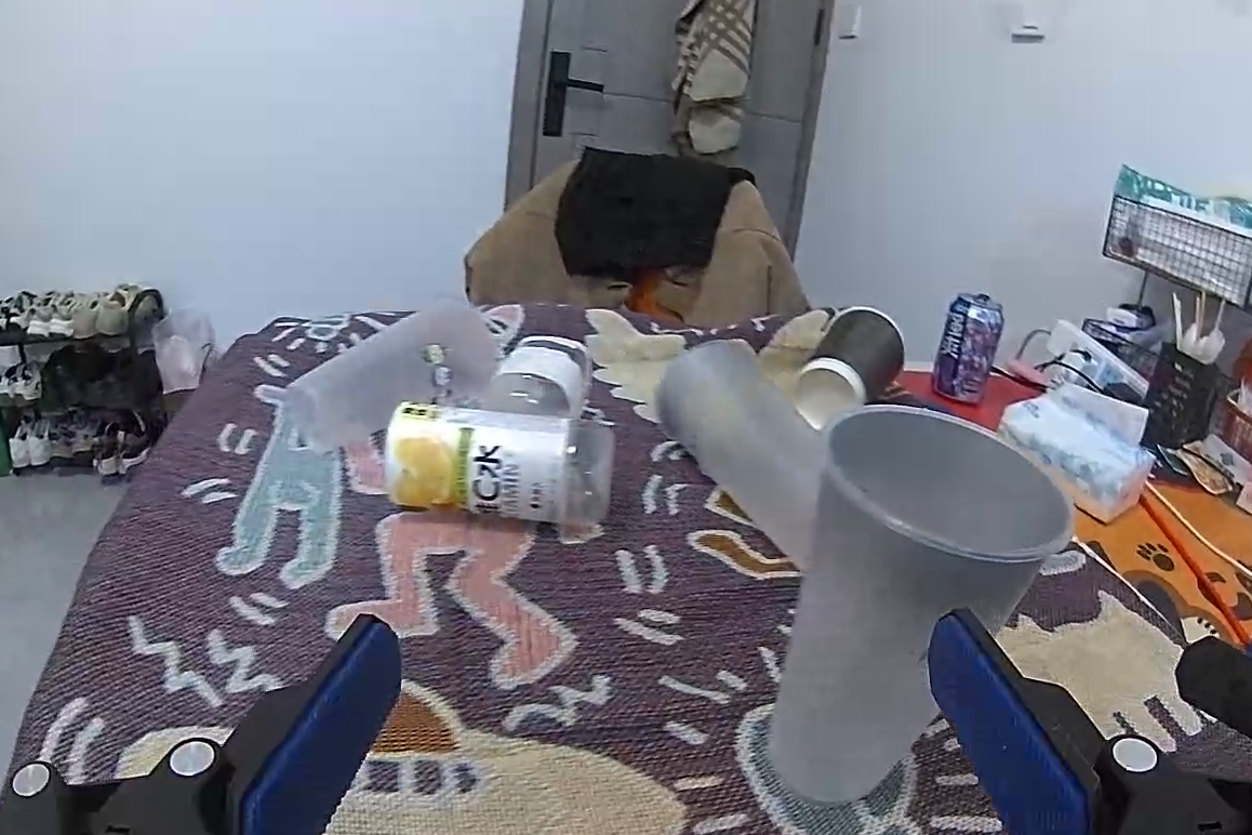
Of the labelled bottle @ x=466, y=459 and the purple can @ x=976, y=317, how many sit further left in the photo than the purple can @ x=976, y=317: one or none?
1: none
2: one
2

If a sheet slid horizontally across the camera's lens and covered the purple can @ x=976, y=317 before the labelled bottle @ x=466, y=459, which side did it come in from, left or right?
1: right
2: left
1

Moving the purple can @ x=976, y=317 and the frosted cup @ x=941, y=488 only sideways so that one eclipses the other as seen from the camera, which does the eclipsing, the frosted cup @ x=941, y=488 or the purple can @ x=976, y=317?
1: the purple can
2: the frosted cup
2

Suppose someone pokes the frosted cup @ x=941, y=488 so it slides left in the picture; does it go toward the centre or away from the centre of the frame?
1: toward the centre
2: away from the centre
1

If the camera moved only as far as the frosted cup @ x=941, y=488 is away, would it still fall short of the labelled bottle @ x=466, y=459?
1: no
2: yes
2

